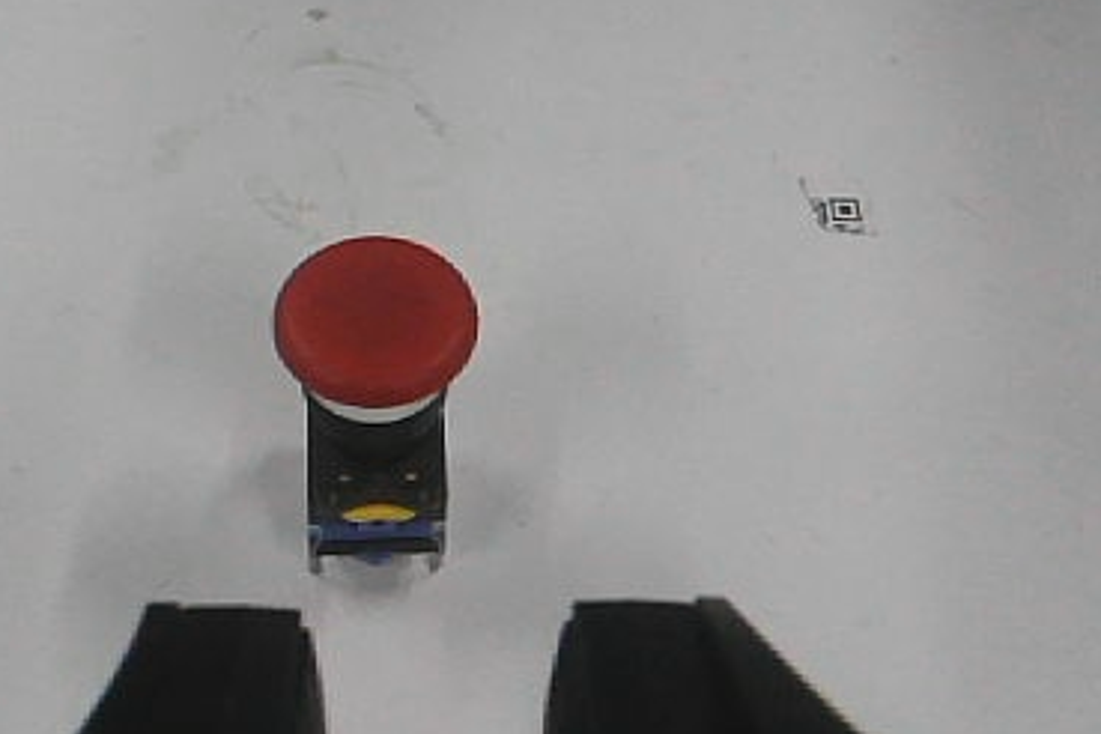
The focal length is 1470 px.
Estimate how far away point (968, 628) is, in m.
0.33
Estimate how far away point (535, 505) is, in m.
0.34
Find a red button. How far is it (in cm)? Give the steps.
Position in the image: (374, 320)
Edges: (275, 322), (475, 322)
Size in the image = 475 − 275 = 200 px
Actual size ≈ 3.7 cm
Distance = focal length × actual size ÷ size in the image = 1470 × 3.7 ÷ 200 = 27.2 cm
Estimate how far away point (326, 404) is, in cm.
27.1
